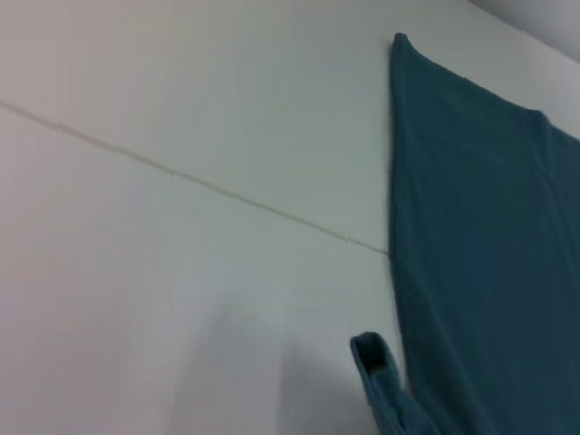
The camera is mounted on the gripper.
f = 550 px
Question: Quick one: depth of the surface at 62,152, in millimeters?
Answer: Estimated at 285 millimeters.

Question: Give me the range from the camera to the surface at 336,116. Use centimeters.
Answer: Estimated at 43 centimeters.

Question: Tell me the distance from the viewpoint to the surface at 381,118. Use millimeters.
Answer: The surface at 381,118 sits about 459 millimeters away.

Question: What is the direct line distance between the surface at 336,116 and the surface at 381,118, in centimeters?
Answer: Looks like 5 centimeters.

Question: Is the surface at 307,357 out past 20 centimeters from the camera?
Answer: Yes

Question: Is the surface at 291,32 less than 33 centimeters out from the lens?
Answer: No

